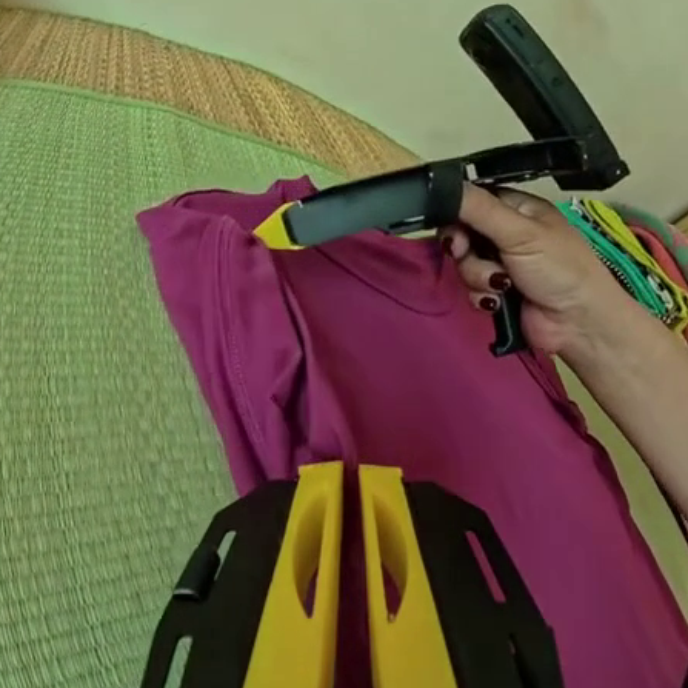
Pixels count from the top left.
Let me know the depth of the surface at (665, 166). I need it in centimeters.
128 centimeters or so.
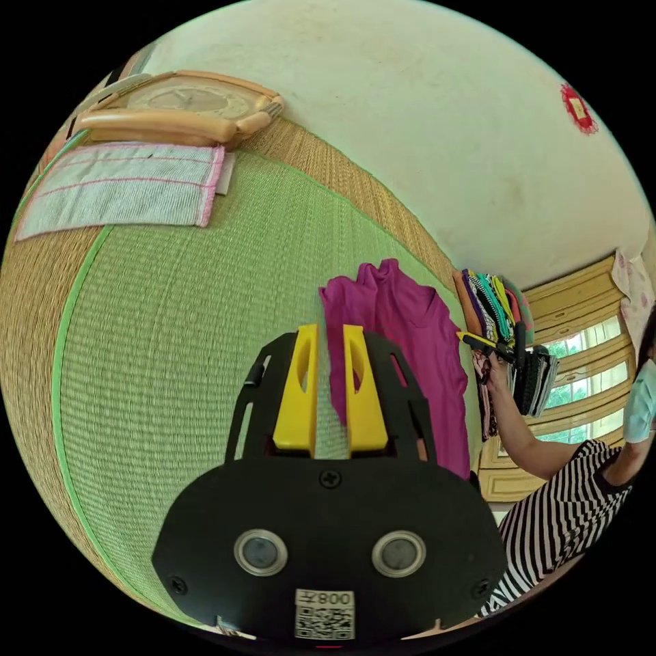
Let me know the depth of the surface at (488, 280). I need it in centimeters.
83 centimeters or so.
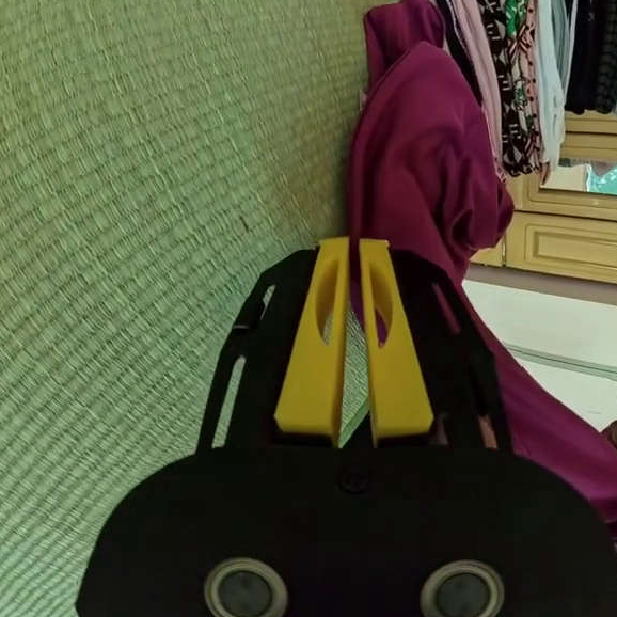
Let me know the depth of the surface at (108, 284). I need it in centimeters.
12 centimeters or so.
